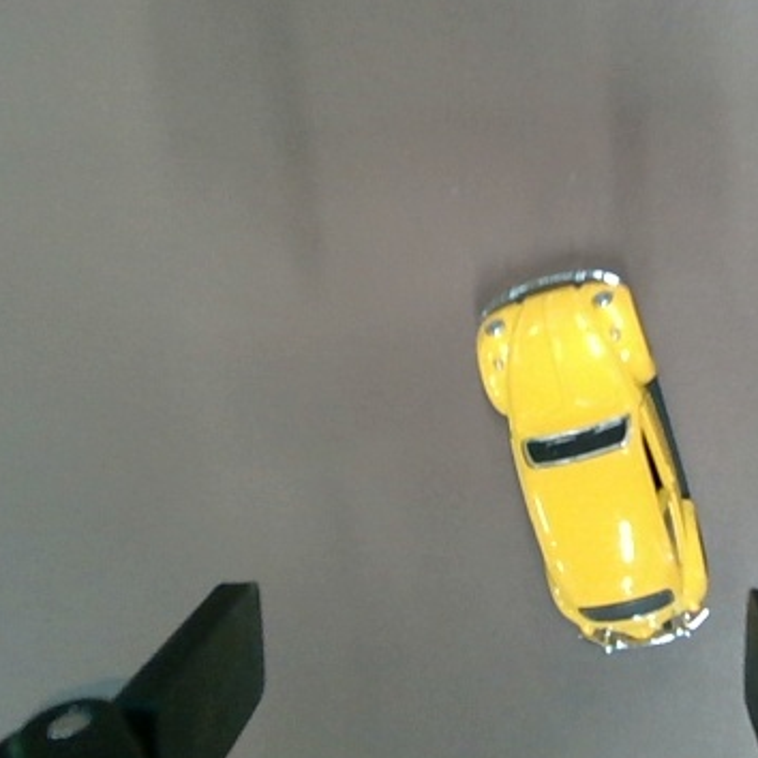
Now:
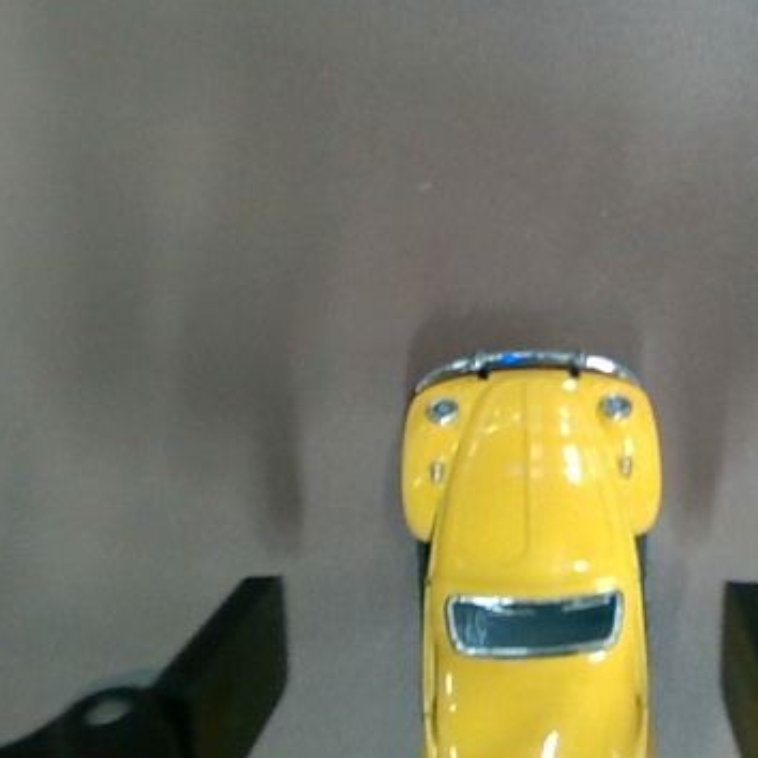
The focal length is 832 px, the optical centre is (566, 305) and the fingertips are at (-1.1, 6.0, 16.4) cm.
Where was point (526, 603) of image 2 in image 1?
[570, 433]
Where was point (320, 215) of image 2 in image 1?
[394, 224]
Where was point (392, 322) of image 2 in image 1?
[457, 280]
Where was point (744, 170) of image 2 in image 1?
[661, 120]
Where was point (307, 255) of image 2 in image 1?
[394, 252]
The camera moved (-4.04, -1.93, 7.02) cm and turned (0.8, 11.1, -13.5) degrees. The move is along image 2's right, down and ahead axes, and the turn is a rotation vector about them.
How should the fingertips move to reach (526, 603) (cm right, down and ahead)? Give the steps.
Match in image 1: (570, 433)
Lens distortion: small
With the camera's turn undone = (570, 433) rotated by (-0.8, -11.1, 13.5) degrees = (376, 426)
Shift in y = 426 − 603 = -177 px
Pixels from centre = 426 − 305 = 121 px
Depth = (focal length × move down − pixels from centre × move ahead) / shift = (832 × (-1.93) − 121 × 7.02) / (-177) = (-1605.76 − 849.42) / (-177) = -2455.18 / (-177) = 13.9 cm
Right of the camera = (x − centre x) × depth / focal length = (526 − 566) × 13.9 / 832 = -0.7 cm
Down from the camera = (y − centre y) × depth / focal length = (603 − 305) × 13.9 / 832 = 5.0 cm
From the fingertips = (right, down, depth) − fingertips = (-0.7, 5.0, 13.9) − (-1.1, 6.0, 16.4) = (0.4, -1.0, -2.5) cm
Is that point where the fingertips would close? maybe
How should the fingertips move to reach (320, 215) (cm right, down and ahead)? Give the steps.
Match in image 1: (394, 224)
Lens distortion: small
With the camera's turn undone = (394, 224) rotated by (-0.8, -11.1, 13.5) degrees = (243, 171)
Shift in x = 243 − 320 = -77 px
Pixels from centre = 243 − 566 = -323 px
Depth = (focal length × move right − pixels from centre × move ahead) / shift = (832 × (-4.04) − (-323) × 7.02) / (-77) = (-3361.28 − (-2267.46)) / (-77) = -1093.82 / (-77) = 14.2 cm
Right of the camera = (x − centre x) × depth / focal length = (320 − 566) × 14.2 / 832 = -4.2 cm
Down from the camera = (y − centre y) × depth / focal length = (215 − 305) × 14.2 / 832 = -1.5 cm
From the fingertips = (right, down, depth) − fingertips = (-4.2, -1.5, 14.2) − (-1.1, 6.0, 16.4) = (-3.1, -7.5, -2.2) cm
Is that point where the fingertips would close? no
